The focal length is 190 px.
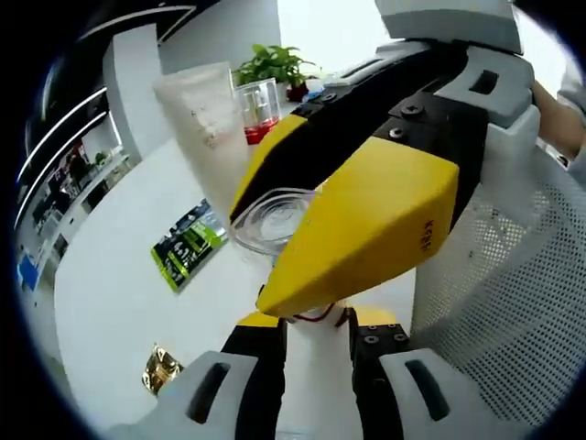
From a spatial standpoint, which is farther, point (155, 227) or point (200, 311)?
point (155, 227)

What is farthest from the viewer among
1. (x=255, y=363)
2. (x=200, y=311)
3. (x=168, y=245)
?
(x=168, y=245)

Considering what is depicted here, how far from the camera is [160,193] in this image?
0.354 meters

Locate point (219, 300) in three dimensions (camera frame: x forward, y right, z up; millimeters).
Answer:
(172, -95, -76)

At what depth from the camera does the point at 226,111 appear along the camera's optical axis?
0.308 ft

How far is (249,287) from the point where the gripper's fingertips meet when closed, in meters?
0.084

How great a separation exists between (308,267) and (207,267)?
211mm

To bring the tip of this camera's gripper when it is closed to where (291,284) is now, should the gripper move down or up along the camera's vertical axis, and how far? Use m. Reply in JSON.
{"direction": "up", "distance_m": 0.039}

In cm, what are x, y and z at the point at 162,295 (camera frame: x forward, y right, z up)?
(17.4, -18.5, -8.6)

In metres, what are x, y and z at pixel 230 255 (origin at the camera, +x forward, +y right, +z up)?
(0.212, -0.096, -0.035)

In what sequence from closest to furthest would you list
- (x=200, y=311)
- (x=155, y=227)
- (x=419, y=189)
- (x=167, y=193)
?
(x=419, y=189) → (x=200, y=311) → (x=155, y=227) → (x=167, y=193)

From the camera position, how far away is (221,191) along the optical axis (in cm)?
10.7

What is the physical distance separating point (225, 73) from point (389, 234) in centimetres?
13.2

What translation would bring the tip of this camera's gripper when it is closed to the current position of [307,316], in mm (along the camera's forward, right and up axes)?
(32, -2, -29)

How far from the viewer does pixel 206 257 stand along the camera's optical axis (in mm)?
212

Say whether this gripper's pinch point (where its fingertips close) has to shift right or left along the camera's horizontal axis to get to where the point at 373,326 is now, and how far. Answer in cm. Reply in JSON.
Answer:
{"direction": "right", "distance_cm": 3.2}

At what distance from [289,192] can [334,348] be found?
0.132 meters

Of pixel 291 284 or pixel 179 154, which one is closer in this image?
pixel 291 284

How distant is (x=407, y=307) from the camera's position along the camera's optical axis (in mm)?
149

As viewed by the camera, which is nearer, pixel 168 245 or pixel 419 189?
pixel 419 189

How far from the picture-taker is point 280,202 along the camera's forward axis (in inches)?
2.61

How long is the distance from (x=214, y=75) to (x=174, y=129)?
0.141ft

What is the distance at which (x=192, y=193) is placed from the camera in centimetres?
32.2

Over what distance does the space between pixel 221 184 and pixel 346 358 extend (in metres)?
0.155

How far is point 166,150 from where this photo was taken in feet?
2.151

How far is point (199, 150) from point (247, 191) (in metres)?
0.050

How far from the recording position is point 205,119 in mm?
81
